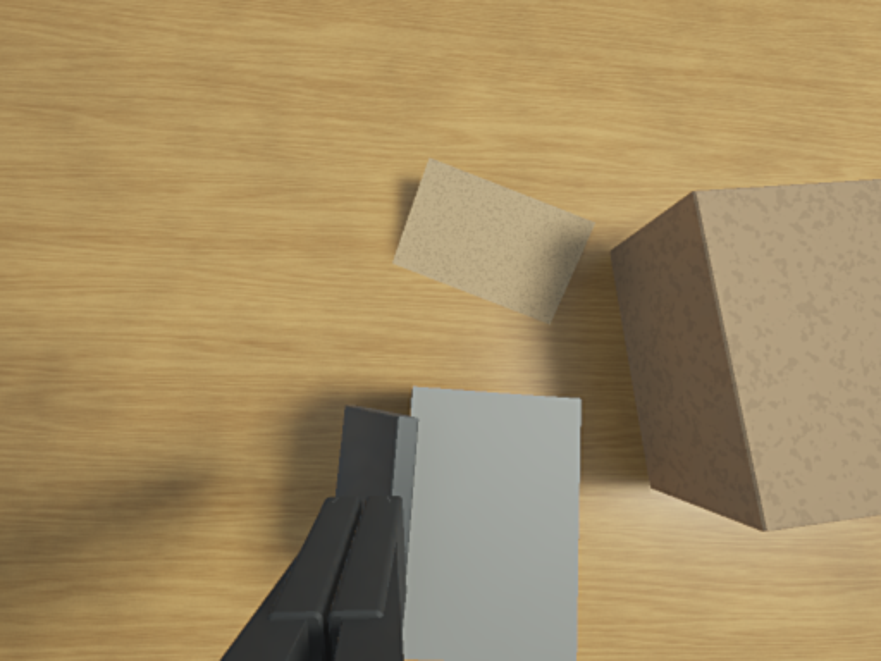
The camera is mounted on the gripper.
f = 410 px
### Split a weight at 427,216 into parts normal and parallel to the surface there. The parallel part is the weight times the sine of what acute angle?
22 deg

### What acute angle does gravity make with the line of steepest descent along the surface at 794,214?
90 deg

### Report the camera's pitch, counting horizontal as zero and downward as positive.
80 deg

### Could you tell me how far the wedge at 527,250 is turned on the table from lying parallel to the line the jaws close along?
22 deg

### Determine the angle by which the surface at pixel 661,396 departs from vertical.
0 deg

